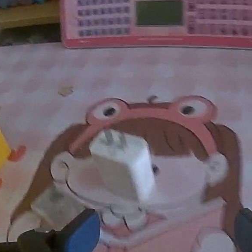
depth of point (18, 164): 33 cm
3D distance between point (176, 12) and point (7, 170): 30 cm
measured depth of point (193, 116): 34 cm
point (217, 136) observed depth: 31 cm
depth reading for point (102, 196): 28 cm
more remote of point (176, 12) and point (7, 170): point (176, 12)
